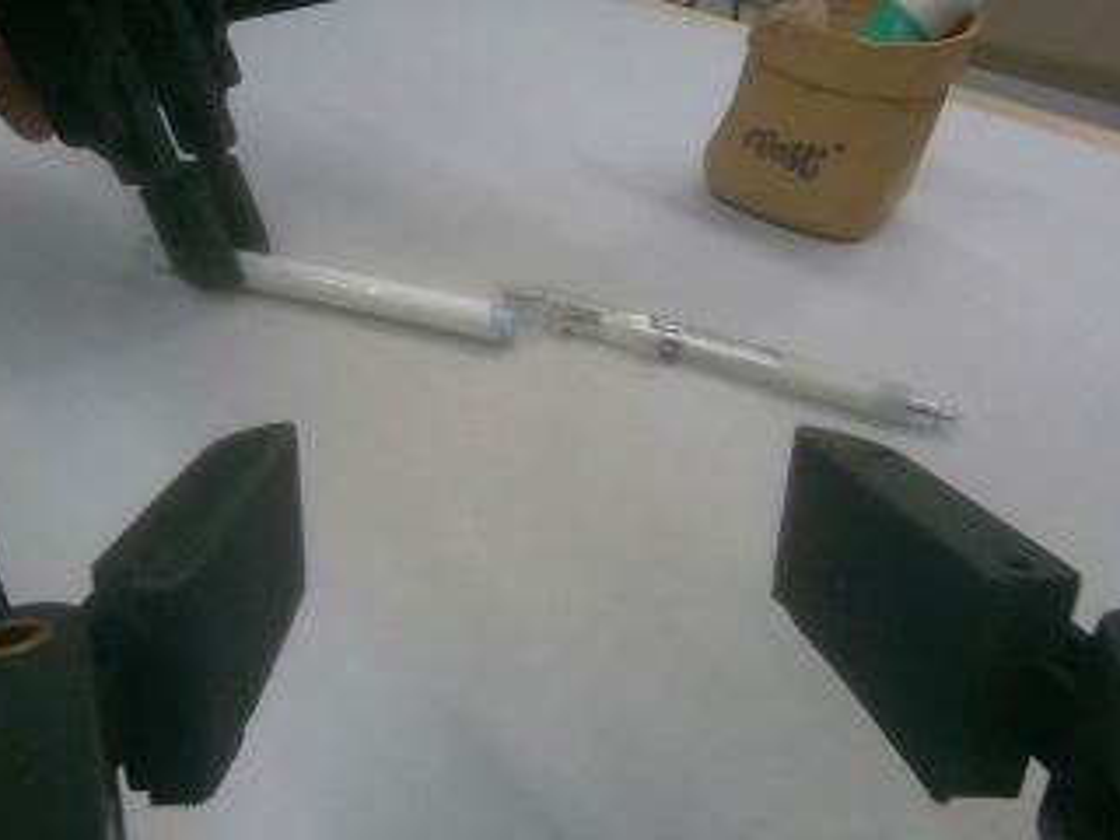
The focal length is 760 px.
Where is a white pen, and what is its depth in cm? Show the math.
Location: (579, 316)
Edge pixels: (504, 296), (953, 419)
Apparent size = √((953 − 504)² + (419 − 296)²) = 466 px
Actual size ≈ 14.7 cm
Distance = focal length × actual size / apparent size = 760 × 14.7 / 466 = 24.0 cm
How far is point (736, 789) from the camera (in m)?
0.153
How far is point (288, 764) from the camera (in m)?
0.156
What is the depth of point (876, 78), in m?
0.266
